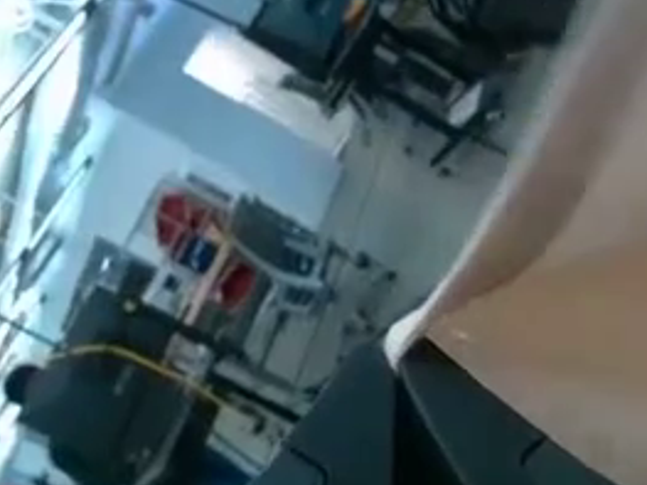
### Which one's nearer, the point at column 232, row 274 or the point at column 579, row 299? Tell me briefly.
the point at column 579, row 299

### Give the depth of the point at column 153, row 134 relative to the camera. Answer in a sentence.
Its depth is about 13.4 feet.

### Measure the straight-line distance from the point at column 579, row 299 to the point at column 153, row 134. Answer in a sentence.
It comes to 13.5 feet.

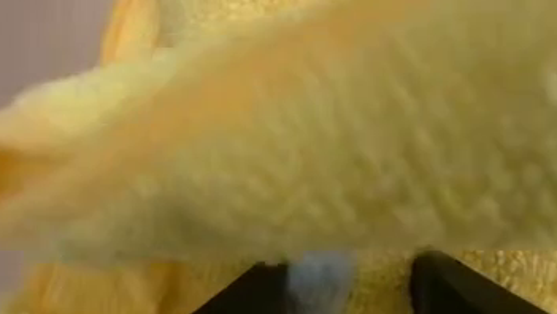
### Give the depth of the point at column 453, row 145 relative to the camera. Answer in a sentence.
Its depth is about 0.3 feet.

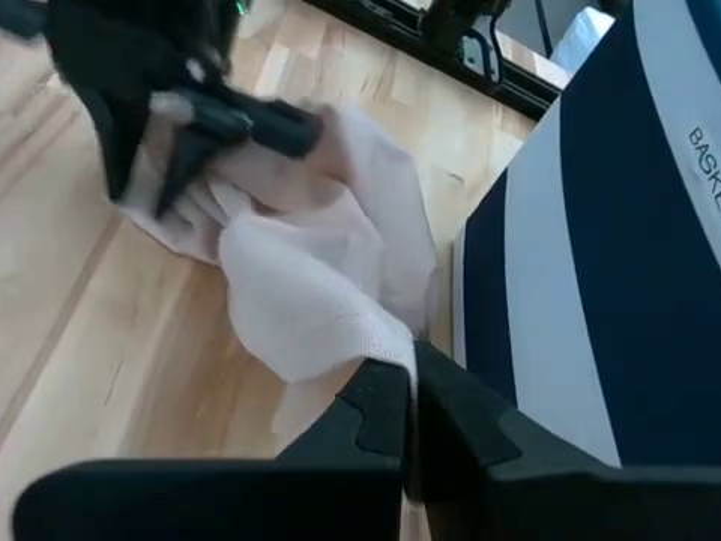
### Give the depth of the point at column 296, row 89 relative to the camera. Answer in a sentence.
Its depth is about 1.5 feet.

